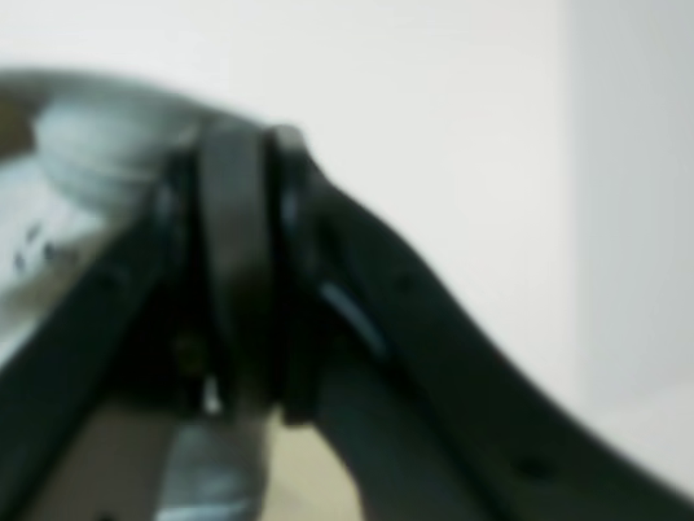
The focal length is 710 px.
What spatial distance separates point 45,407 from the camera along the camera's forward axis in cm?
6.4

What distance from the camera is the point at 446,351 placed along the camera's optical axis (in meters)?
0.074

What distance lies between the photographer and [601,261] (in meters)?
0.277

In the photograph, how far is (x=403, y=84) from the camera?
0.938 ft

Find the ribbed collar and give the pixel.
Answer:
[105, 136]

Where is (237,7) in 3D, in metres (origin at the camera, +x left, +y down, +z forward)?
(0.046, -0.105, 0.287)

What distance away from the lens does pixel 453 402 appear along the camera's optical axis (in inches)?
2.66

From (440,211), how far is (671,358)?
9.6 cm

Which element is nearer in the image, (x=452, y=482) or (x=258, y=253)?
(x=452, y=482)

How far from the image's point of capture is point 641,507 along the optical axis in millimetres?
58

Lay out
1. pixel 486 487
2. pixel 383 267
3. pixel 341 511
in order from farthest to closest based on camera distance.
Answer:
pixel 341 511, pixel 383 267, pixel 486 487

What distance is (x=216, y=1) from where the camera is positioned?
0.940ft

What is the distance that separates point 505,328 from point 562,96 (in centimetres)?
9.8

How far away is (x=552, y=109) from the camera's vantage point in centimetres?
29.0

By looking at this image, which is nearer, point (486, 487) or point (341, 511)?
point (486, 487)

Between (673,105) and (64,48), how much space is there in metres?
0.246

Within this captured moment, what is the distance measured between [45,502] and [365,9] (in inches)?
10.54

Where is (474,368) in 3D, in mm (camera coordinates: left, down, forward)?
(-12, 11, 72)
